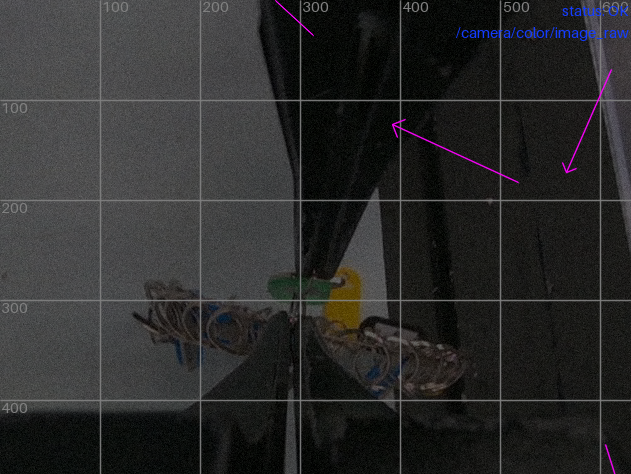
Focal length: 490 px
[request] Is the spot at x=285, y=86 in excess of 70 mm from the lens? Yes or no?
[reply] Yes
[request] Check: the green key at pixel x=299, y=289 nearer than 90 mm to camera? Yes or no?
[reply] No
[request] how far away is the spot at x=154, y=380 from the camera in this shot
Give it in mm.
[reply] Its depth is about 299 mm.
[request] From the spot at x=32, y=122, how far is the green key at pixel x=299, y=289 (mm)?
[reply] approx 289 mm
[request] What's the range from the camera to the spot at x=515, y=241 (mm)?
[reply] 330 mm.
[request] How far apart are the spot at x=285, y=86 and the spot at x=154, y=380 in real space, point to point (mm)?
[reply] Looks like 249 mm.
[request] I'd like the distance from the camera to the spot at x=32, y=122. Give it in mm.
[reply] Roughly 343 mm.
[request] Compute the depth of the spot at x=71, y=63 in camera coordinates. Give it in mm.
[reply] Maybe 356 mm.
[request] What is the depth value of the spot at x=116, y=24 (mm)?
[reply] Roughly 366 mm from the viewpoint.
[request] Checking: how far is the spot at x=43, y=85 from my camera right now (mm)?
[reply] I'd estimate 351 mm.
